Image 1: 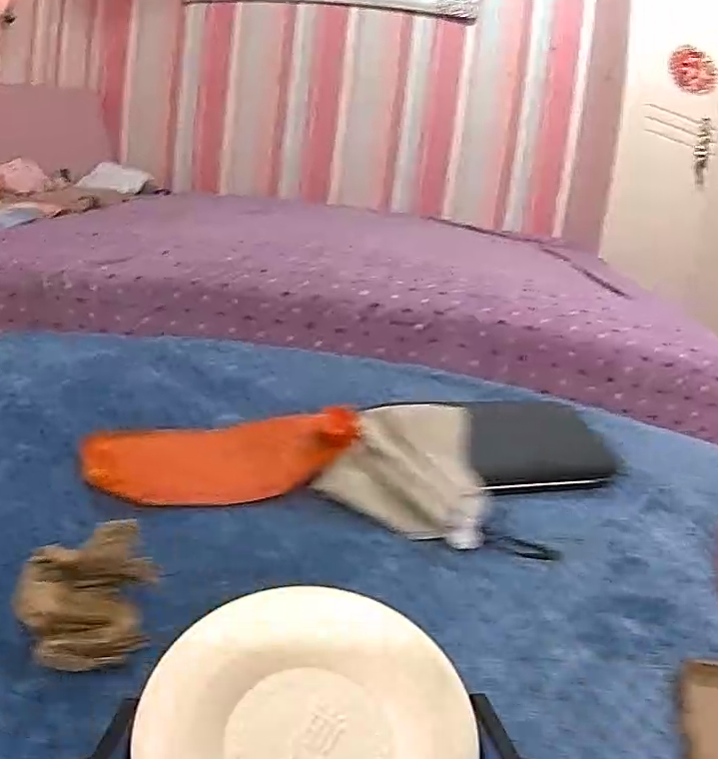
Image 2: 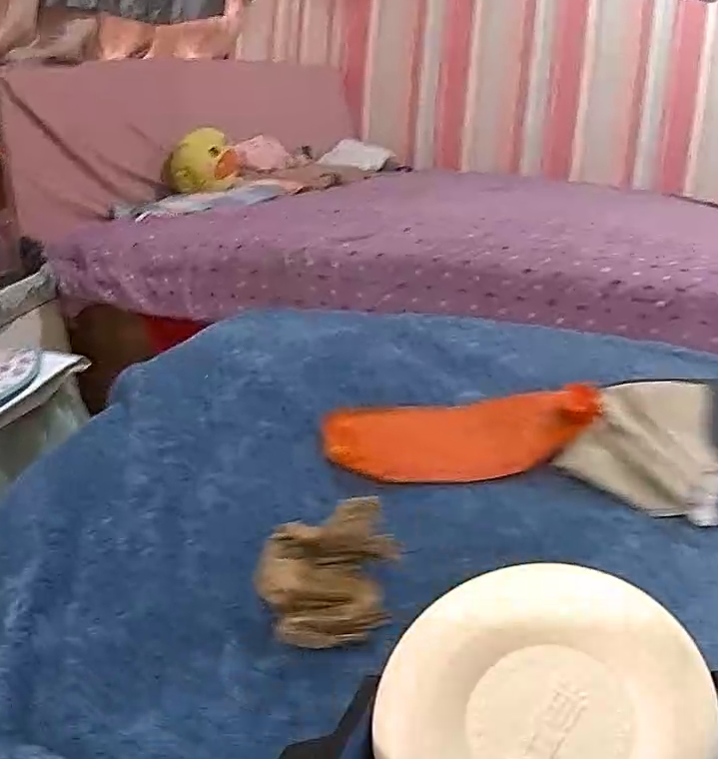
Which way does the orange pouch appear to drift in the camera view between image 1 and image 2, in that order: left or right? right
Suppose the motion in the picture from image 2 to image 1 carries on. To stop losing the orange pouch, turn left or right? left
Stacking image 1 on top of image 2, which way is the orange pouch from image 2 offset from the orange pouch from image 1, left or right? right
